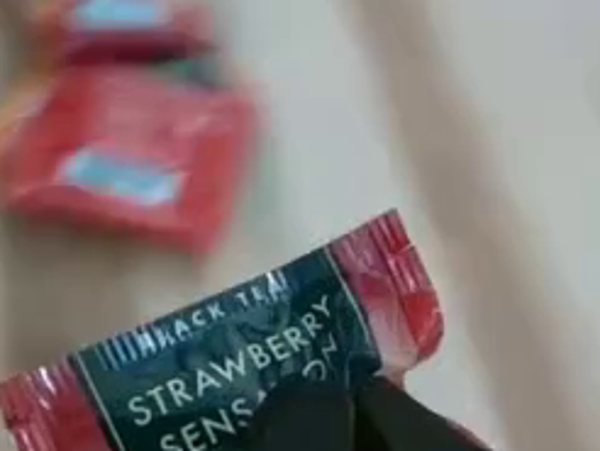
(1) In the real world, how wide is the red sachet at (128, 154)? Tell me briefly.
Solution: The breadth of the red sachet at (128, 154) is about 68 mm.
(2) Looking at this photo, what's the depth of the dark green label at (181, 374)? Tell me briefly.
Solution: The z-distance from the camera to the dark green label at (181, 374) is 109 mm.
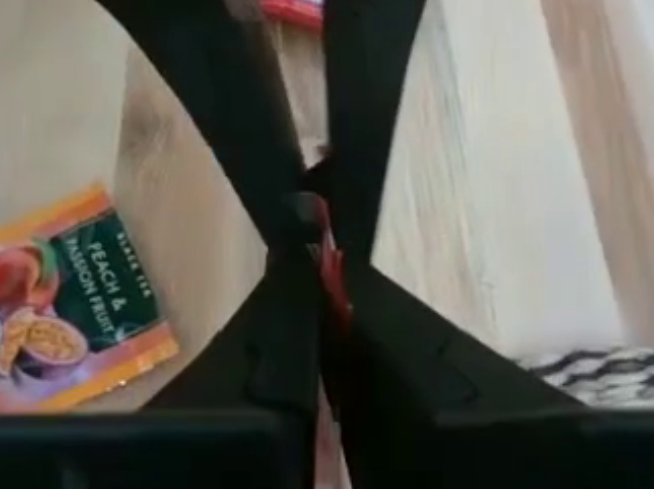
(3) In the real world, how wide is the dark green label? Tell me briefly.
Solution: The breadth of the dark green label is about 29 mm.
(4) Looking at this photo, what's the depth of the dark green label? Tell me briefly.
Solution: The z-distance from the camera to the dark green label is 211 mm.
